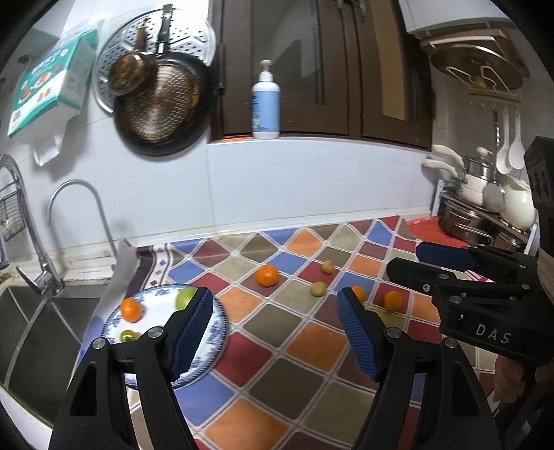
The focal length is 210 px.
As for the point at [231, 70] and the point at [450, 219], the farther away is the point at [450, 219].
As for the point at [274, 344] and the point at [401, 78], the farther away is the point at [401, 78].
As for the point at [434, 152] and the point at [286, 58], the farther away is the point at [434, 152].
A straight line from the point at [231, 70] to the point at [401, 78] would be 21 inches long.
